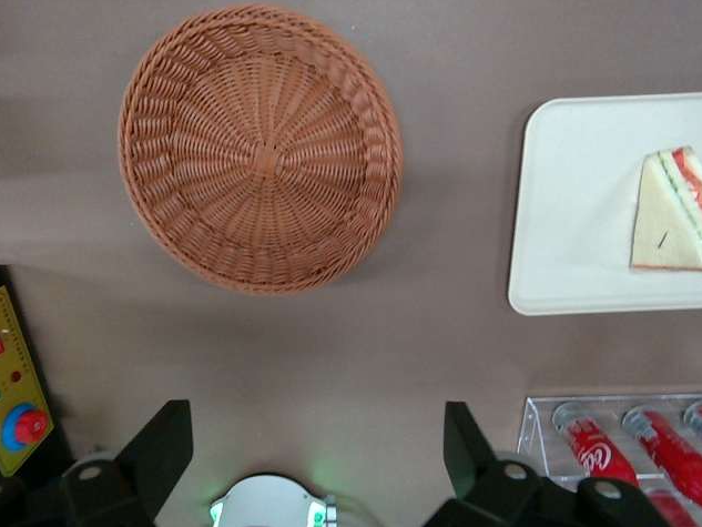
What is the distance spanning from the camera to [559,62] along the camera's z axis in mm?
459

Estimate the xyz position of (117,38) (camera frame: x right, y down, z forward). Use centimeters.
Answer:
(-24.4, -23.5, 45.0)

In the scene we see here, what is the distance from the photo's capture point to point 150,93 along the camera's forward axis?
42.9cm

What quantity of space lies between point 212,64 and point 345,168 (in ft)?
0.57

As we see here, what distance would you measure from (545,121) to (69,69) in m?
0.52

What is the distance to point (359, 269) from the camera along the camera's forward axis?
21.58 inches

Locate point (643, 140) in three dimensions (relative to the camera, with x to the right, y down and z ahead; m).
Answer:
(0.334, -0.140, 0.488)

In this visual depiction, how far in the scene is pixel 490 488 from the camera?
0.10m

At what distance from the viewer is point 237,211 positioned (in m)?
0.51

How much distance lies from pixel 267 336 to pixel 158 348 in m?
0.15

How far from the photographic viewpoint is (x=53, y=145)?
491mm

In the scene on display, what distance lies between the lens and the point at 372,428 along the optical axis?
64.9 centimetres

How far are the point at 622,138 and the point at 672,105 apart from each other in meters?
0.06

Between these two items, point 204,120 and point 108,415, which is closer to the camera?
point 204,120

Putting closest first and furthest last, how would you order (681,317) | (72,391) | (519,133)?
(519,133)
(681,317)
(72,391)

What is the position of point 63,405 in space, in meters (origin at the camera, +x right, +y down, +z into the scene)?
(-0.425, 0.210, 0.632)

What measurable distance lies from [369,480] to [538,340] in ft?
1.15

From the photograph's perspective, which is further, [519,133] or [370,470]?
[370,470]

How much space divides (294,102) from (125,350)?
0.41m

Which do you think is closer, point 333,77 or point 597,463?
point 333,77

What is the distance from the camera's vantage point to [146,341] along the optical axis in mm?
590

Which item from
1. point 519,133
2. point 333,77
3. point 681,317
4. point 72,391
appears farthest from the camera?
point 72,391

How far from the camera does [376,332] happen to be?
58.4 cm
